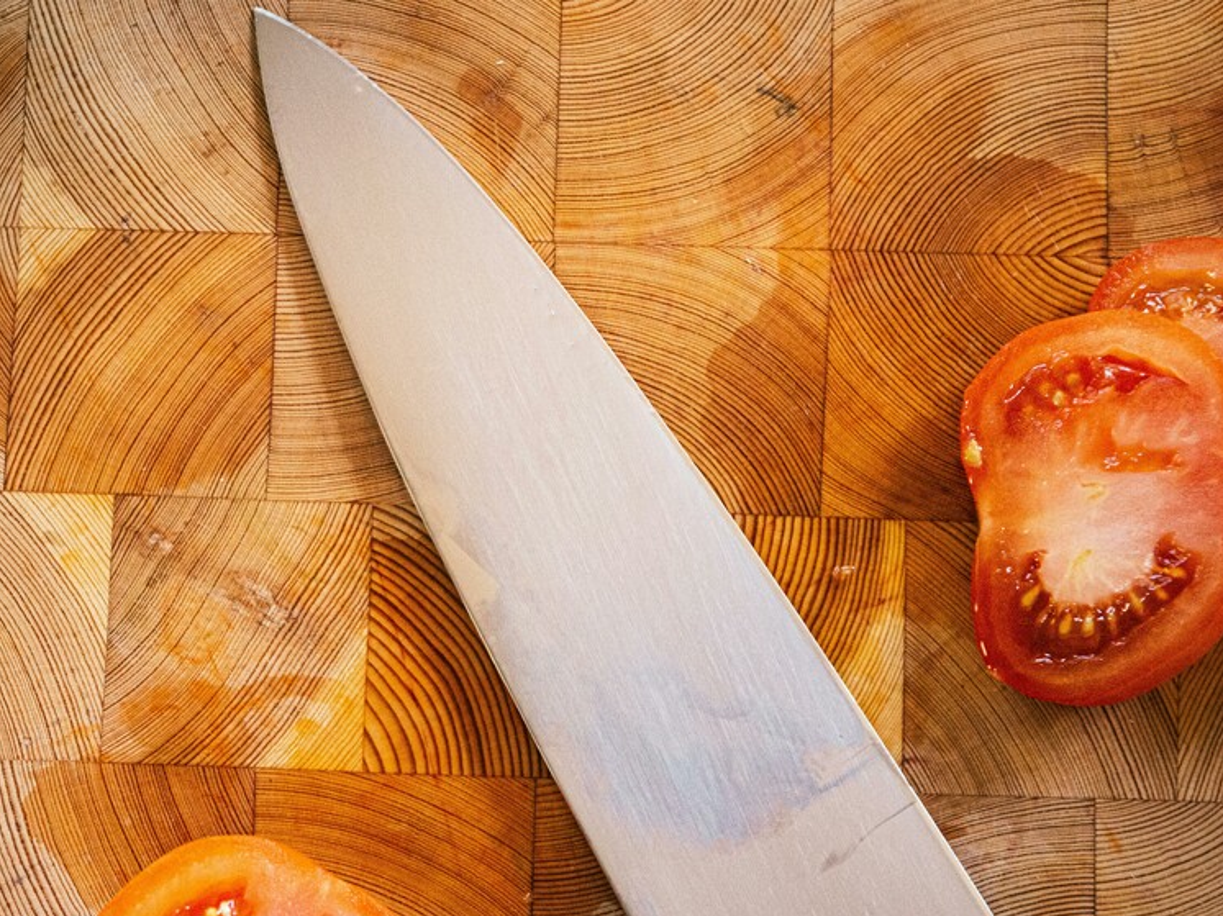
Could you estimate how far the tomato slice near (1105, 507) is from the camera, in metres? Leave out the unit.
0.331
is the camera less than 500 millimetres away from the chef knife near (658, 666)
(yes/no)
Yes.
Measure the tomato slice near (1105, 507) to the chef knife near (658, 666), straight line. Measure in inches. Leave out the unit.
3.1
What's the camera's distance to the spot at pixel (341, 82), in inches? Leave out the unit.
13.5
